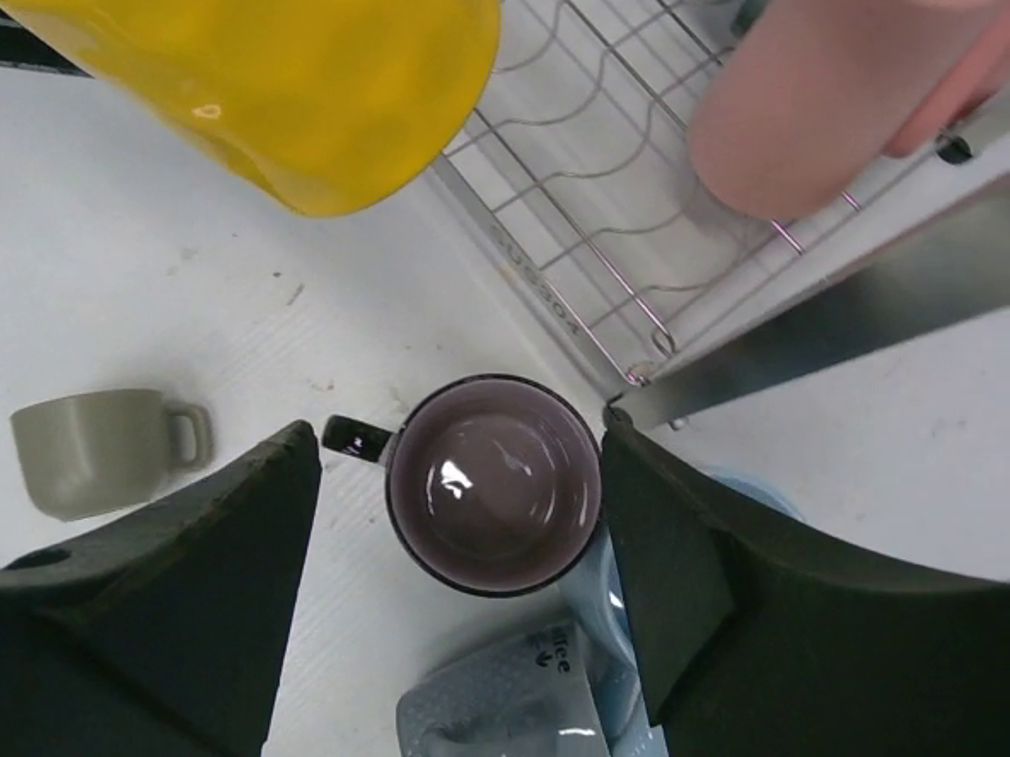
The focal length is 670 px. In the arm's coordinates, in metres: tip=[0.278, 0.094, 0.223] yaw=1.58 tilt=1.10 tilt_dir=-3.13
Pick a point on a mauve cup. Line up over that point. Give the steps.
Mauve cup: pixel (492, 464)
Spot straight below the gripper: (466, 476)
Error right in the image ~ 0.013 m
Error up in the image ~ 0.006 m
Image right, in the arm's axes = (cos(yaw), sin(yaw)) = (cos(1.58), sin(1.58)) = (-0.009, 1.000)
Image up, in the arm's axes = (-sin(yaw), cos(yaw)) = (-1.000, -0.009)
Move = error right * image right + error up * image up = 0.013 * (-0.009, 1.000) + 0.006 * (-1.000, -0.009) = (-0.006, 0.013) m
New position = tip + move = (0.278, 0.094) + (-0.006, 0.013) = (0.272, 0.107) m
Distance to move = sqrt((-0.006)**2 + 0.013**2) = 0.014 m
Lined up before the move (within 0.02 m)? 0.014 < 0.02, so yes
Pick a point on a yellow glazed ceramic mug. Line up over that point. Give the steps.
Yellow glazed ceramic mug: pixel (321, 67)
Spot straight below the gripper: (466, 476)
Error right in the image ~ -0.029 m
Error up in the image ~ 0.071 m
Image right, in the arm's axes = (cos(yaw), sin(yaw)) = (cos(1.58), sin(1.58)) = (-0.009, 1.000)
Image up, in the arm's axes = (-sin(yaw), cos(yaw)) = (-1.000, -0.009)
Move = error right * image right + error up * image up = -0.029 * (-0.009, 1.000) + 0.071 * (-1.000, -0.009) = (-0.071, -0.030) m
New position = tip + move = (0.278, 0.094) + (-0.071, -0.030) = (0.207, 0.064) m
Distance to move = sqrt((-0.071)**2 + (-0.030)**2) = 0.077 m
Lined up before the move (within 0.02 m)? 0.077 >= 0.02, so no
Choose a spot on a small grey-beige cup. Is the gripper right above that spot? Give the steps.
Small grey-beige cup: pixel (98, 454)
Spot straight below the gripper: (466, 476)
Error right in the image ~ -0.168 m
Error up in the image ~ 0.007 m
Image right, in the arm's axes = (cos(yaw), sin(yaw)) = (cos(1.58), sin(1.58)) = (-0.009, 1.000)
Image up, in the arm's axes = (-sin(yaw), cos(yaw)) = (-1.000, -0.009)
Move = error right * image right + error up * image up = -0.168 * (-0.009, 1.000) + 0.007 * (-1.000, -0.009) = (-0.005, -0.168) m
New position = tip + move = (0.278, 0.094) + (-0.005, -0.168) = (0.273, -0.074) m
Distance to move = sqrt((-0.005)**2 + (-0.168)**2) = 0.168 m
Lined up (within 0.02 m)? 0.168 >= 0.02, so no
